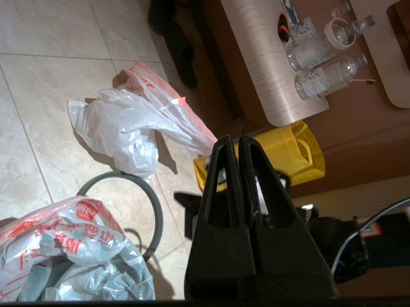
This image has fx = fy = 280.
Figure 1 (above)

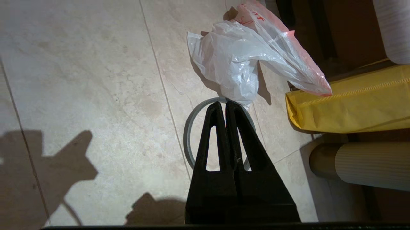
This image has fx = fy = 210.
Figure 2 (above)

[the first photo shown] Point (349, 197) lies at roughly 0.779 m from the camera.
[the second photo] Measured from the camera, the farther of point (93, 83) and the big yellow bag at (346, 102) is the big yellow bag at (346, 102).
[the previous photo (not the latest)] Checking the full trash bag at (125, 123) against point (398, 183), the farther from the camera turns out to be point (398, 183).
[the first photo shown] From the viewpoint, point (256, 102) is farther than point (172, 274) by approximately 0.427 m.
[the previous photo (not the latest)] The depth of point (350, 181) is 1.026 m.
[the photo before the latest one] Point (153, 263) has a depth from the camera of 0.743 m.
